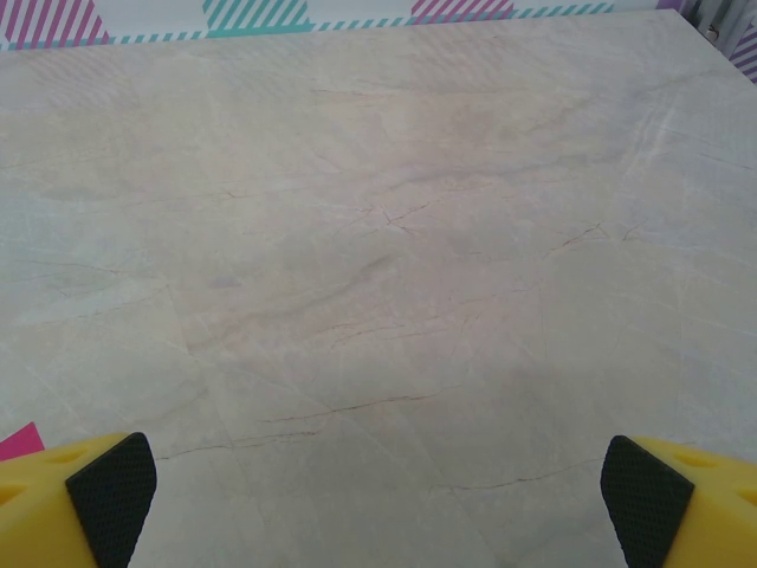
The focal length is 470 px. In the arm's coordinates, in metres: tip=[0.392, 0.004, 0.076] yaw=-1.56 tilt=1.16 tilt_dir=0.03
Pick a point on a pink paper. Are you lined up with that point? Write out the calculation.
Pink paper: pixel (25, 443)
Where the gripper would land if lowered vertically: (390, 535)
Gap right in the image ≈ -0.132 m
Gap up in the image ≈ 0.032 m
Image right, in the arm's axes = (cos(yaw), sin(yaw)) = (cos(-1.56), sin(-1.56)) = (0.011, -1.000)
Image up, in the arm's axes = (-sin(yaw), cos(yaw)) = (1.000, 0.011)
Move = gap right × image right + gap up × image up = -0.132 × (0.011, -1.000) + 0.032 × (1.000, 0.011) = (0.031, 0.132) m
Goal = tip + move = (0.392, 0.004) + (0.031, 0.132) = (0.423, 0.136) m
Length of the move = √(0.031² + 0.132²) = 0.136 m
Lined up (within 0.02 m)? 0.136 ≥ 0.02, so no
